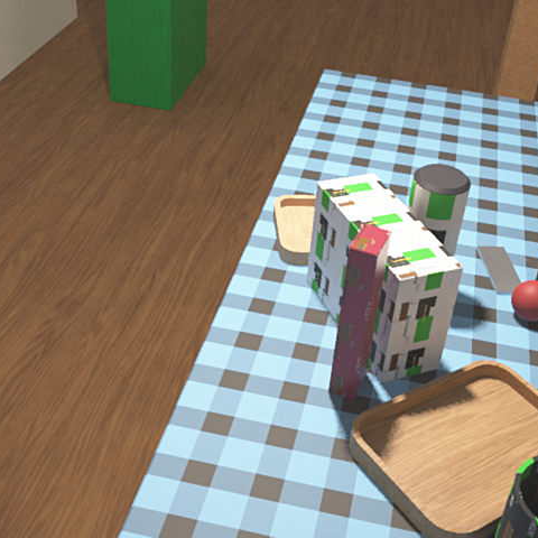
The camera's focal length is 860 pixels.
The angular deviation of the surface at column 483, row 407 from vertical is 90 degrees.
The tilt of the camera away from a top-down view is 54 degrees.
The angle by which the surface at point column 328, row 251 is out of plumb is 0 degrees.
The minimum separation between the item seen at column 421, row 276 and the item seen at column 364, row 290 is 0.5 centimetres.
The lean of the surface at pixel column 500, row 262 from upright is 90 degrees.
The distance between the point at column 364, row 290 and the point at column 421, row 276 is 5.7 centimetres.
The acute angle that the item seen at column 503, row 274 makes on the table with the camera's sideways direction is 87 degrees.
